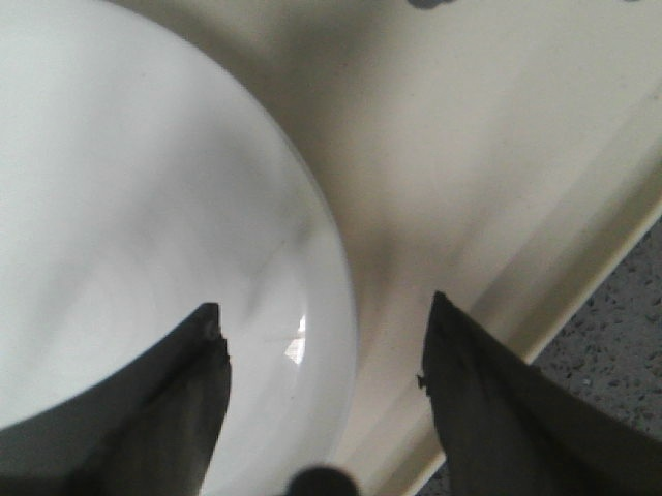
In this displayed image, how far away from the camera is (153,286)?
0.505 ft

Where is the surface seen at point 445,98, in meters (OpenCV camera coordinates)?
(0.032, -0.036, 0.143)

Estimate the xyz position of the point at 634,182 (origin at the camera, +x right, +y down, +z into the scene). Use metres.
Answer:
(0.084, -0.012, 0.143)

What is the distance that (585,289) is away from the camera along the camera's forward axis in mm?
145

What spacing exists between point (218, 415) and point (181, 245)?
5.6 centimetres

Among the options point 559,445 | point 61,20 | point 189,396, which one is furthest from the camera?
point 61,20

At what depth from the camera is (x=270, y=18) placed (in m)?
0.142

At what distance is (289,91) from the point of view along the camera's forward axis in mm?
146

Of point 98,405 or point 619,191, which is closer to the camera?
point 98,405

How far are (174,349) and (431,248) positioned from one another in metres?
0.083

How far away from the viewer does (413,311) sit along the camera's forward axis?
15.5 centimetres

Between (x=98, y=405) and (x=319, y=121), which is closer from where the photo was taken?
(x=98, y=405)

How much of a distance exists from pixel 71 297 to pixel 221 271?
0.048 meters

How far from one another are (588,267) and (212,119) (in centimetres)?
11.4

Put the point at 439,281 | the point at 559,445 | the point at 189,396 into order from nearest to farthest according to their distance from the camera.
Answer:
the point at 559,445, the point at 189,396, the point at 439,281

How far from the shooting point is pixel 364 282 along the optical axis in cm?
15.5

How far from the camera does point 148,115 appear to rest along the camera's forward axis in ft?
0.466

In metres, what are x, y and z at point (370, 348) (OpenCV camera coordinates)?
(0.012, 0.039, 0.158)

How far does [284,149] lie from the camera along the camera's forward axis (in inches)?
5.35

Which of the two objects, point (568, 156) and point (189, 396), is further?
point (568, 156)

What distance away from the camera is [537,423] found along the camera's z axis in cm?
7.2

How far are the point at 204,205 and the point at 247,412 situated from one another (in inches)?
2.61

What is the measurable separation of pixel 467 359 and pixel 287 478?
8.7 cm
